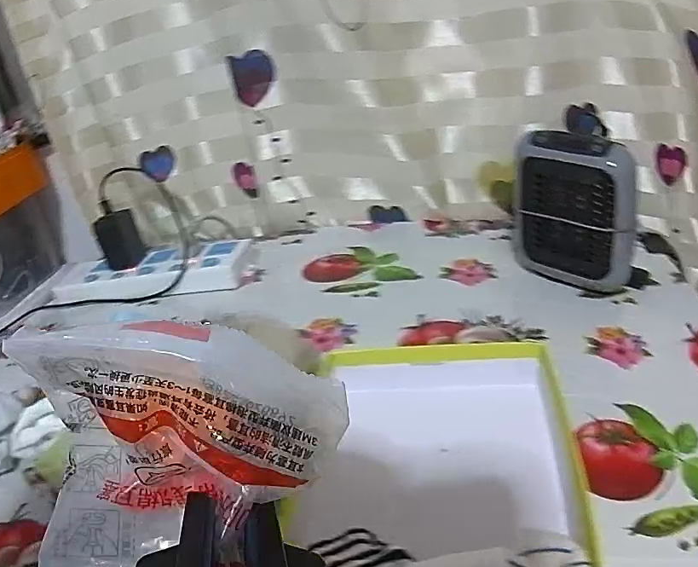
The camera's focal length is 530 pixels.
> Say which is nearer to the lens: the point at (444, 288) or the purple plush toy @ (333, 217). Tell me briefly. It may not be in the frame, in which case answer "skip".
skip
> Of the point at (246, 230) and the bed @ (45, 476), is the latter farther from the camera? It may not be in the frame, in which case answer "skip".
skip
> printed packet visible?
Yep.
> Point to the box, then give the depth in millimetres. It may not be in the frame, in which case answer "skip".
(572, 453), 248 mm
